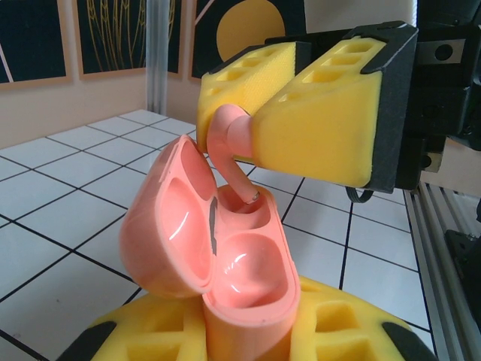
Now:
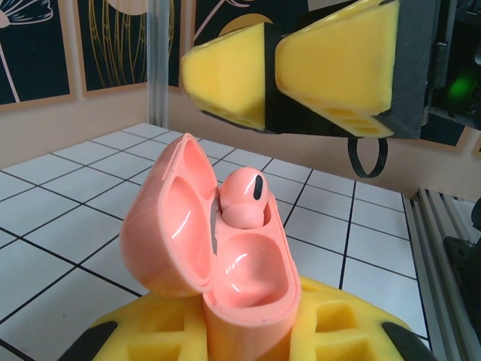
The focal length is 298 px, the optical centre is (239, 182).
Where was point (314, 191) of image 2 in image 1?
[315, 182]
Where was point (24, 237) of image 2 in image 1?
[17, 220]
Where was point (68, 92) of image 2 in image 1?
[63, 74]
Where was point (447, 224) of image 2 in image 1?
[448, 218]
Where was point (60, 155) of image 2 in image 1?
[55, 139]
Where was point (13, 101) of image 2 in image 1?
[7, 81]
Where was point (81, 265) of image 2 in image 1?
[76, 250]
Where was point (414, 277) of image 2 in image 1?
[415, 270]
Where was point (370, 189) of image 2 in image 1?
hidden
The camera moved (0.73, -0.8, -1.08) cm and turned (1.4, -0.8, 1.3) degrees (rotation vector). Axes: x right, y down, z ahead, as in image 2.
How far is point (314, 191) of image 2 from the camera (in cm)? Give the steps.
Same point in image 1: (315, 182)
Lens distortion: small
Corrected for the turn = (315, 182) rotated by (-1.4, 0.8, -1.3) degrees = (320, 188)
Parallax in x = 320 - 314 = 6 px, too small to triangulate
Depth by eye ≈ 61.0 cm
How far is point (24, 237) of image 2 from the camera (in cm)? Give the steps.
Same point in image 1: (17, 220)
Lens distortion: small
Corrected for the turn = (17, 220) rotated by (-1.4, 0.8, -1.3) degrees = (24, 232)
Parallax in y = 232 - 237 = -5 px, too small to triangulate
Depth by eye ≈ 38.7 cm
